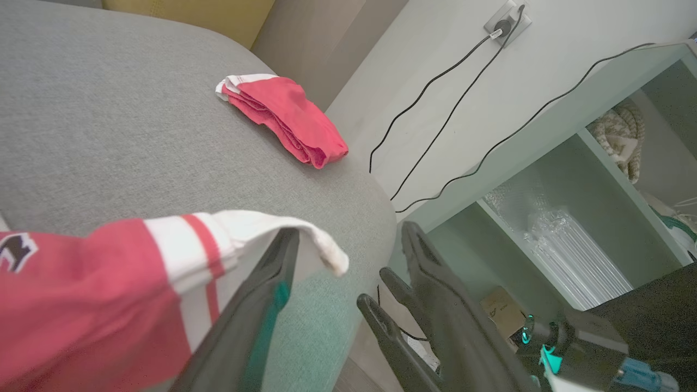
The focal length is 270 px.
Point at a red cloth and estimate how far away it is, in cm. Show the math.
Pixel: (272, 102)
Opposite edges: (250, 82), (341, 158)
Size in pixels = √((341 − 250)² + (158 − 82)²) = 119 px
Actual size ≈ 15.3 cm
Distance from the camera = focal length × actual size / size in pixels = 270 × 15.3 / 119 = 34.7 cm
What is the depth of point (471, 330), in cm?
6.2
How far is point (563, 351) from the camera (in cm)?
13.8
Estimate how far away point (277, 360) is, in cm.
20.8
